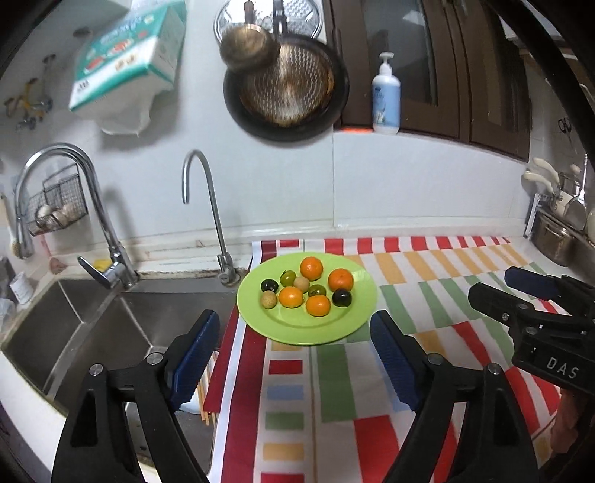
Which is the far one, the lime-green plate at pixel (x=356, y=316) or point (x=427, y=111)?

Point (x=427, y=111)

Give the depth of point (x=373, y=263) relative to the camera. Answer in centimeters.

43.8 centimeters

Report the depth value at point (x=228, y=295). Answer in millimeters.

407 millimeters

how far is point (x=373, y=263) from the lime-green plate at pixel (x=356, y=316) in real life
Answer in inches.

6.6 inches

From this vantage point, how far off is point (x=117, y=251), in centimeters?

39.9 centimeters

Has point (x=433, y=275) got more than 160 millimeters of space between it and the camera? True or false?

True

